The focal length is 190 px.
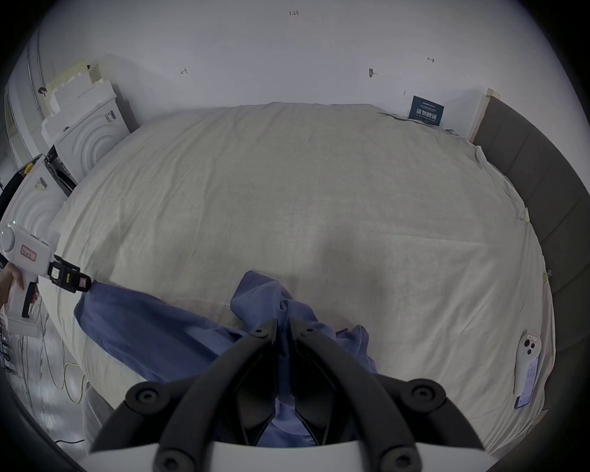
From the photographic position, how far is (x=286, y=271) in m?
0.262

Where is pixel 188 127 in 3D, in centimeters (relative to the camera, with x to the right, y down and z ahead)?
(-44.8, -46.6, 62.1)

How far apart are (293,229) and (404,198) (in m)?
0.233

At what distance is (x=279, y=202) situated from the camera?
333mm

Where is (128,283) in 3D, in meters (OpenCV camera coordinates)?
(-0.305, 0.087, 0.245)

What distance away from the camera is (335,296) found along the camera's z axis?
0.239m

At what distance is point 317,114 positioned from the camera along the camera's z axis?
1.970ft

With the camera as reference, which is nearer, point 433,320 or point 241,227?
point 433,320

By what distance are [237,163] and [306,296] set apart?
1.132 feet

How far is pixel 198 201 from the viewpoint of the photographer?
34.4 centimetres

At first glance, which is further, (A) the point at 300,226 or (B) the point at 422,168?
(B) the point at 422,168

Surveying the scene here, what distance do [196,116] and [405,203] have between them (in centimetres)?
94.7

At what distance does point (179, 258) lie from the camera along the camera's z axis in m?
0.274

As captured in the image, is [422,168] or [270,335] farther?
[422,168]

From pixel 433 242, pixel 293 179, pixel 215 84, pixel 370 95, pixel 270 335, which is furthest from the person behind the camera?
pixel 215 84

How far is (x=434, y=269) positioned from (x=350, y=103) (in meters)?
0.835

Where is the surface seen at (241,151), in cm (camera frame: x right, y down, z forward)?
(-13.7, -22.1, 44.4)

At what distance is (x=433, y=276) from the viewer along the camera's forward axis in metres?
0.240

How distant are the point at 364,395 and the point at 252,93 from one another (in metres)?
1.080

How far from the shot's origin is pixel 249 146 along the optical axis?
459mm

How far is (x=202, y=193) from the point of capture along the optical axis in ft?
1.171

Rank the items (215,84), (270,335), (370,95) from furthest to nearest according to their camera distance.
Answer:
1. (215,84)
2. (370,95)
3. (270,335)

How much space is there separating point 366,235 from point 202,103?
44.57 inches
